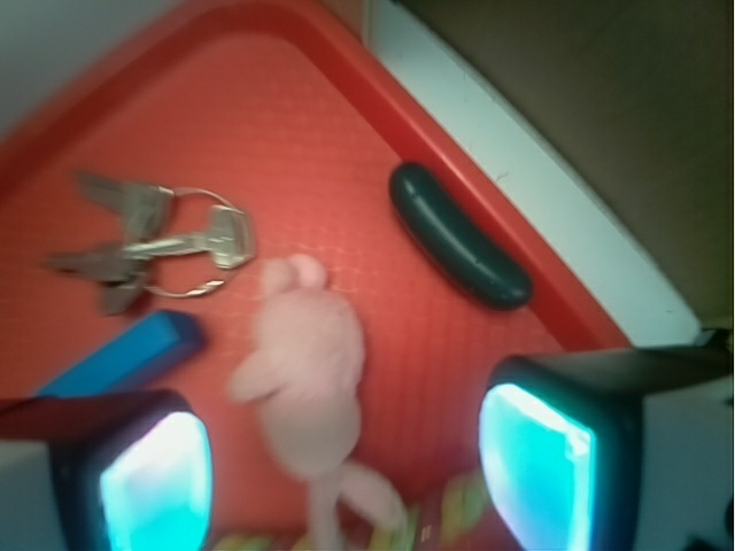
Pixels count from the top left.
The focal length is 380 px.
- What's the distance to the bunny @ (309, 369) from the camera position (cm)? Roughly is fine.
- 13 centimeters
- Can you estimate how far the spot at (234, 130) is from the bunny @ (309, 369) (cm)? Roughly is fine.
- 12 centimeters
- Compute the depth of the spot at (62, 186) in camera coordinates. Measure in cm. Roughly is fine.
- 17 centimeters
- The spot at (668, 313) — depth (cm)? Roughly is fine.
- 17 centimeters
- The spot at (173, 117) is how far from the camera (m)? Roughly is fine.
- 0.18 meters
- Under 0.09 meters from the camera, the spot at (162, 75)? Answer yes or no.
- No
